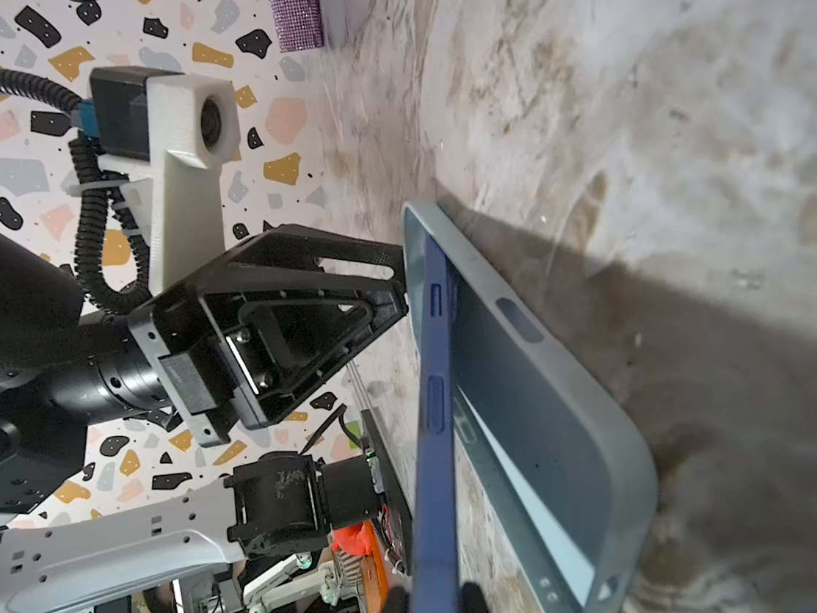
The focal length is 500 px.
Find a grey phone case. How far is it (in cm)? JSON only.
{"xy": [583, 547], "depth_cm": 11.5}
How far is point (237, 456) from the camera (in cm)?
81.1
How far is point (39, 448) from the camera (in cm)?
25.3
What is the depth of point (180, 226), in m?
0.217
